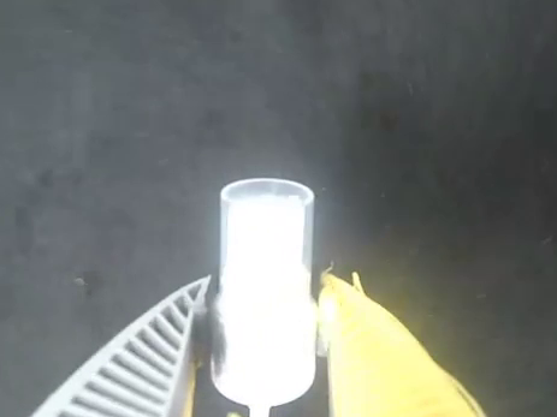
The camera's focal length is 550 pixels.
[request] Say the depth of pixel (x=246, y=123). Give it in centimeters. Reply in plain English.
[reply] From the lens, pixel (x=246, y=123) is about 15.6 cm away.
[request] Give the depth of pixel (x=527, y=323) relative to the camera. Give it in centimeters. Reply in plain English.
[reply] Pixel (x=527, y=323) is at a depth of 16.4 cm.
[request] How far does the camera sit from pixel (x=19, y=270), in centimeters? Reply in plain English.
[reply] Along the camera's viewing axis, pixel (x=19, y=270) is 17.8 cm out.
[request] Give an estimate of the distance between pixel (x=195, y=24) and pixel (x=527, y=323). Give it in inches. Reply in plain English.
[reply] Measured point to point, pixel (x=195, y=24) and pixel (x=527, y=323) are 5.1 in apart.
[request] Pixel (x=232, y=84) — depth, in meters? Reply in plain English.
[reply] From the lens, pixel (x=232, y=84) is about 0.153 m away.
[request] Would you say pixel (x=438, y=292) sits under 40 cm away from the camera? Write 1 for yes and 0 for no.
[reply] 1
